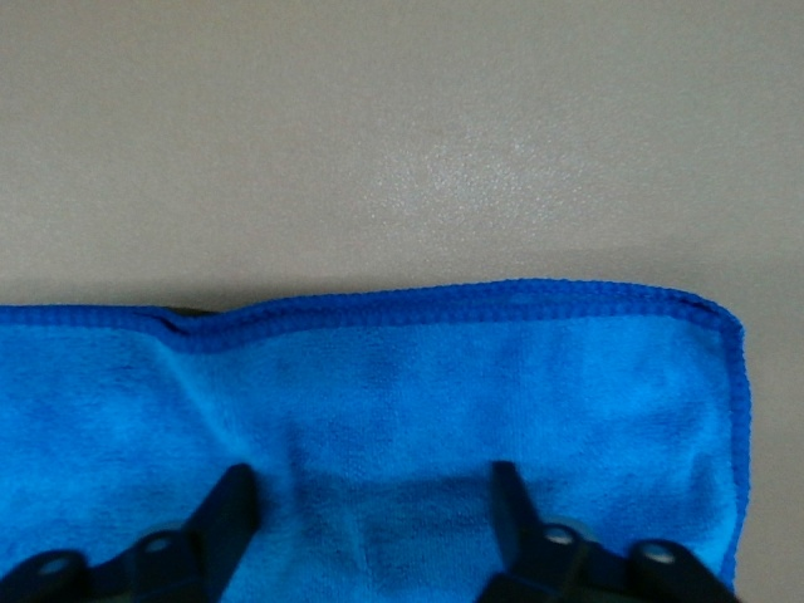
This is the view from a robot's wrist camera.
Looking at the wrist camera feed, what's the up/down separation between the towel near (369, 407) and the gripper's pointing line? -> 3.1 cm up
